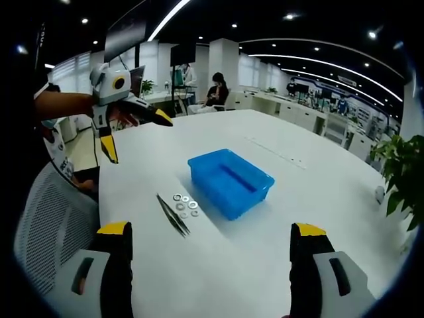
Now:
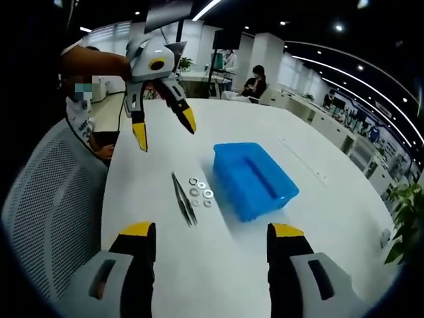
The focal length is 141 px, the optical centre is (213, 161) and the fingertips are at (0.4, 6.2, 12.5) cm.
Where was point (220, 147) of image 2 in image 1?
[194, 161]
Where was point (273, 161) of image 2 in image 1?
[245, 161]
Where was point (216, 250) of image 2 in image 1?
[214, 252]
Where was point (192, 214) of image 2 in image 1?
[183, 226]
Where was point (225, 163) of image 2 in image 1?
[202, 174]
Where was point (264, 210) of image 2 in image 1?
[247, 206]
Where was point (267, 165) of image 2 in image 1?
[241, 165]
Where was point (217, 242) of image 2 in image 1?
[212, 244]
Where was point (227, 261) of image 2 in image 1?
[226, 259]
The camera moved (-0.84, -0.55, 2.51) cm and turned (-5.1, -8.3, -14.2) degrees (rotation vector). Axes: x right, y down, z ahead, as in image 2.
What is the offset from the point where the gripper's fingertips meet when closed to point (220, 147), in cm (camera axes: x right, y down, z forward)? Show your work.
Match in image 1: (194, 161)
Lens distortion: small
Without the rotation = (194, 161) rotated by (5.1, 8.3, 14.2) degrees = (216, 146)
Disparity in x = 216 − 220 = -4 px, too small to triangulate
Estimated depth ≈ 30.4 cm
Right of the camera = (x − centre x) × depth ÷ focal length = (220 − 213) × 30.4 ÷ 141 = 1.5 cm
Down from the camera = (y − centre y) × depth ÷ focal length = (147 − 161) × 30.4 ÷ 141 = -3.0 cm
From the fingertips = (right, down, depth) − fingertips = (1.5, -3.0, 30.4) − (0.4, 6.2, 12.5) = (1.1, -9.2, 17.9) cm
If I closed now, would that point be between the fingertips? no
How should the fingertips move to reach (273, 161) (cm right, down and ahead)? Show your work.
Match in image 1: (245, 161)
Lens distortion: small
Without the rotation = (245, 161) rotated by (5.1, 8.3, 14.2) degrees = (268, 159)
Disparity in x = 268 − 273 = -5 px, too small to triangulate
Estimated depth ≈ 29.1 cm
Right of the camera ≈ 13.2 cm
Down from the camera ≈ 0.0 cm
From the fingertips = (right, down, depth) − fingertips = (13.2, 0.0, 29.1) − (0.4, 6.2, 12.5) = (12.8, -6.2, 16.6) cm
If I closed now, would that point be between the fingertips? no
